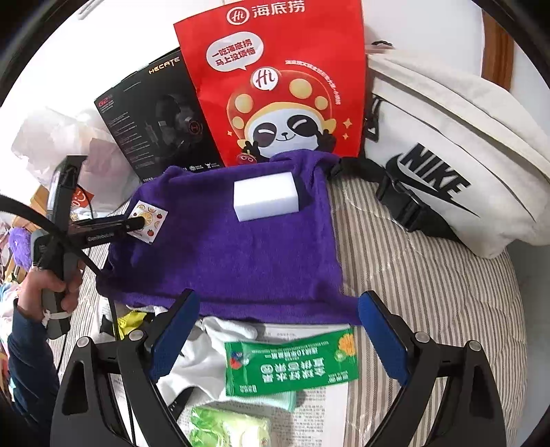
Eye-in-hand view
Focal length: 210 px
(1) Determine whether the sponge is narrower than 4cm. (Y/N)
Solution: N
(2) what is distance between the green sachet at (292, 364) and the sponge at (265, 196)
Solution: 19.3cm
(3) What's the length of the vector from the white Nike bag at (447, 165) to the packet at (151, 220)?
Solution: 43.1cm
